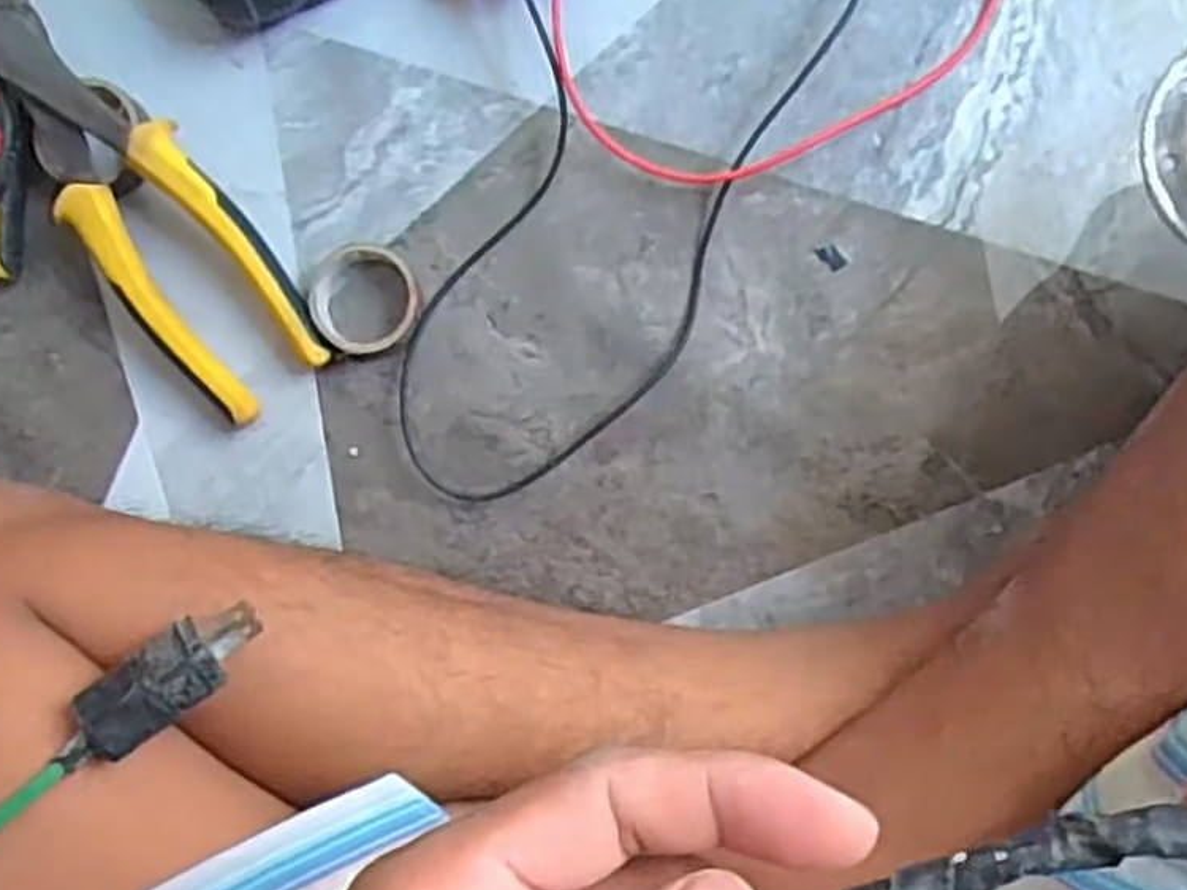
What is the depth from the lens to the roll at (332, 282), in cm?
44.6
